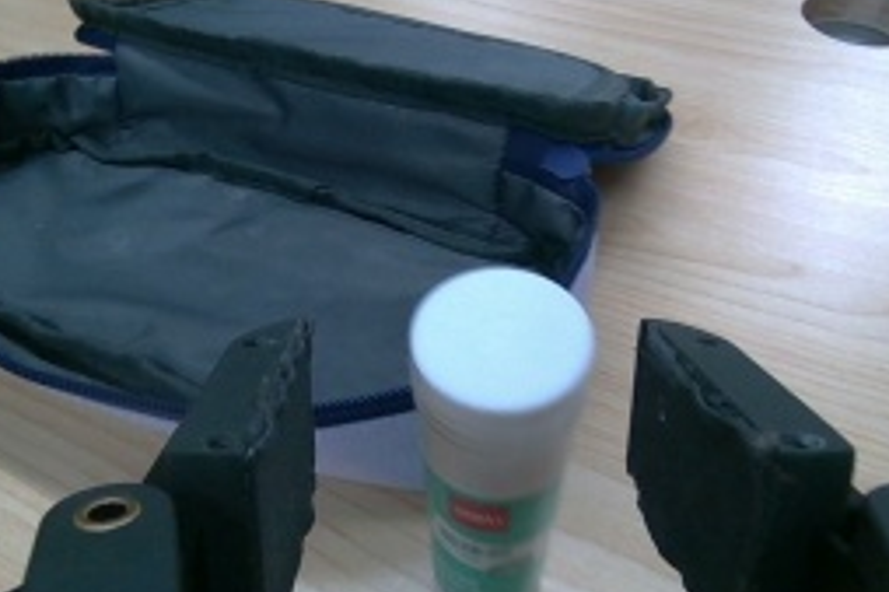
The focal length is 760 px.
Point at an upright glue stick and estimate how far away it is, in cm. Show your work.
Pixel: (498, 439)
Edges: (425, 450), (568, 450)
Span in the image = 568 - 425 = 143 px
True span: about 2.1 cm
Distance = focal length * true span / span in the image = 760 * 2.1 / 143 = 11.2 cm
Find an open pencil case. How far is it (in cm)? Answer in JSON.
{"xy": [197, 243], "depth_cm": 24.6}
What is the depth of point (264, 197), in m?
0.260
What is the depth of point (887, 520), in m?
0.066
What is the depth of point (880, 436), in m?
0.196
